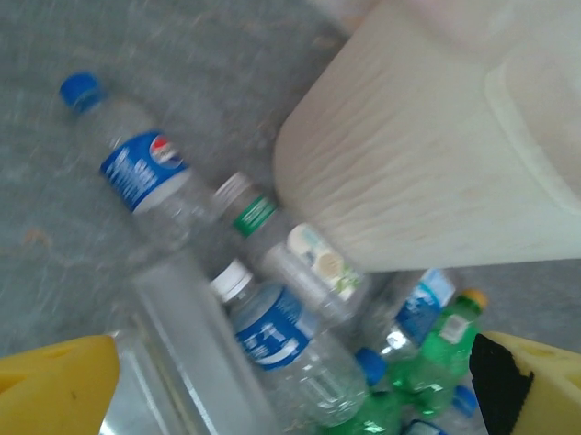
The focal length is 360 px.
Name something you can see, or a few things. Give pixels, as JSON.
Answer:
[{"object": "clear blue-capped bottle", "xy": [135, 167]}]

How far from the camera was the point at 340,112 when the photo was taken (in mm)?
268

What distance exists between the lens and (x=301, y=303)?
0.308 m

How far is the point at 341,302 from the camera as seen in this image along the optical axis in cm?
31.5

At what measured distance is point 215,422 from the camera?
271 mm

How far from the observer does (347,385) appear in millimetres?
301

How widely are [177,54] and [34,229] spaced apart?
8.55 inches

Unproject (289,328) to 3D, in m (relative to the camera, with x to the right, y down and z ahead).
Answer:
(-0.001, 0.087, 0.283)

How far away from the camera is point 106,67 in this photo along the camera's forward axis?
0.331 m

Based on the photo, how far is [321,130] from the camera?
29.5 centimetres

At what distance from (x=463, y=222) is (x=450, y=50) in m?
0.101

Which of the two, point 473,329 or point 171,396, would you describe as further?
point 473,329

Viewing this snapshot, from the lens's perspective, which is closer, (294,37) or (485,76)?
(485,76)

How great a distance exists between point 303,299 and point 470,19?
23.6 cm

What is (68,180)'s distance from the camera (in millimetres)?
294

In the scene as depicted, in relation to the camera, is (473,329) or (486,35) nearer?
(486,35)

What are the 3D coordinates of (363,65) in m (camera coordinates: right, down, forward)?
(0.049, -0.103, 0.244)

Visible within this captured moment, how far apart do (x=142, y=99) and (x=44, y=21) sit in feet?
0.332
